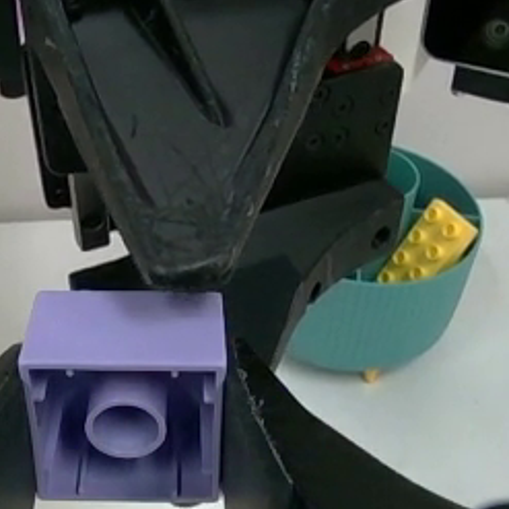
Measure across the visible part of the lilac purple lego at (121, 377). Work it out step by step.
True size ≈ 3.5 cm
Edge pixels: (120, 498), (123, 292)
Size in the image = √((123 - 120)² + (498 - 292)²) = 206 px
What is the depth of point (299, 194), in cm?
23.3
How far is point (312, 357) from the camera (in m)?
0.505
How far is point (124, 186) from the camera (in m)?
0.134
